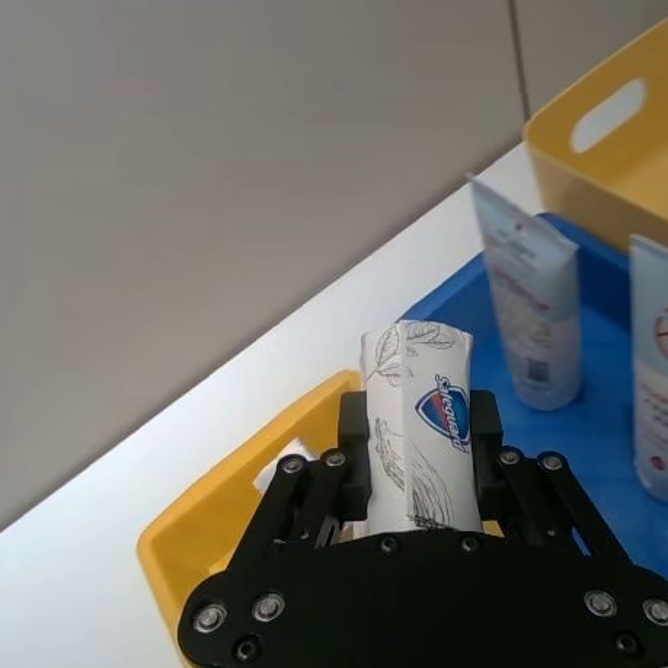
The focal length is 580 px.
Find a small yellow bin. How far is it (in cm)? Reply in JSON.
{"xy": [187, 545], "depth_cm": 37.3}
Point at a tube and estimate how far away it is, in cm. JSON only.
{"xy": [530, 258], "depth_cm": 27.7}
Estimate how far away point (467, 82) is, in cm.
52.3
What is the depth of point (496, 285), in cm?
31.9
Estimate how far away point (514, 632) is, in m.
0.10
